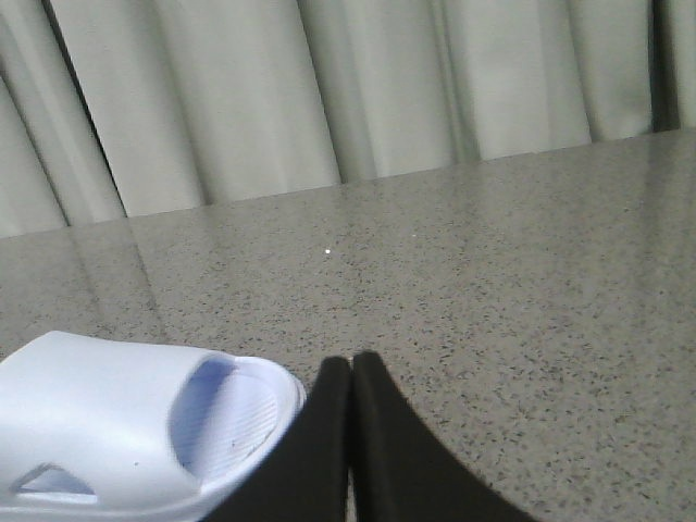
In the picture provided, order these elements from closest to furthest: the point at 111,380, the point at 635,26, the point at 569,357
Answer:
the point at 111,380, the point at 569,357, the point at 635,26

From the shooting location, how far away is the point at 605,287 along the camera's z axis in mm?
319

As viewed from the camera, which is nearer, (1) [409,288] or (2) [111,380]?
(2) [111,380]

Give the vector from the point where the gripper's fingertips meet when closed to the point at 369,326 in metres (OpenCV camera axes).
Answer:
(0.010, 0.015, 0.205)

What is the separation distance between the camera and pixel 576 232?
0.40 meters

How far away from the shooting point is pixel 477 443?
0.22m

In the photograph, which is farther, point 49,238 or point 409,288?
point 49,238

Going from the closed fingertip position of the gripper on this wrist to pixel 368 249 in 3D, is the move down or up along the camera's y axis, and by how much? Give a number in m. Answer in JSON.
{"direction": "up", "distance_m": 0.032}

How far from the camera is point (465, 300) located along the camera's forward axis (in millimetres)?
331

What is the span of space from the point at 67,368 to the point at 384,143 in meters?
0.47

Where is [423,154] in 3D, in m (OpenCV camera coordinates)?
(0.085, -0.113, 0.633)

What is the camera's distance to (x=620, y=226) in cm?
39.4

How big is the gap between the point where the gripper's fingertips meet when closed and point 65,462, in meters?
0.14

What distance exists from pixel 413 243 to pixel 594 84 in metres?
0.34

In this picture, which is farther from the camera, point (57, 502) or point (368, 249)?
point (368, 249)

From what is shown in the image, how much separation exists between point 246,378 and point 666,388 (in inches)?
7.46

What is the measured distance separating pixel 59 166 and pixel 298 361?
49.4 centimetres

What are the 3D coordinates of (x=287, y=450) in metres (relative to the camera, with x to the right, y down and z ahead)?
(-0.009, 0.029, 0.078)

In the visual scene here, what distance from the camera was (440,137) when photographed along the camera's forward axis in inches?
24.78

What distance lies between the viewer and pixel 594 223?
406mm

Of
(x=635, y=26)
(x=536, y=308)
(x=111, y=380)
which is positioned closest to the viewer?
(x=111, y=380)

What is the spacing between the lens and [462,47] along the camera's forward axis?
60.2cm

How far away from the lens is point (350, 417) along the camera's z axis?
88 mm

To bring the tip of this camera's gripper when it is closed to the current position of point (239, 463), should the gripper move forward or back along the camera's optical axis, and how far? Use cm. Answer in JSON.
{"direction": "forward", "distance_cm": 8.5}

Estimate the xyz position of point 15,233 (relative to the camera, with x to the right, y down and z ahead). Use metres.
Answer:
(-0.417, -0.020, 0.665)

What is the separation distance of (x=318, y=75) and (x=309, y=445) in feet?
1.91

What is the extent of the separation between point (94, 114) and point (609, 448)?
0.60 meters
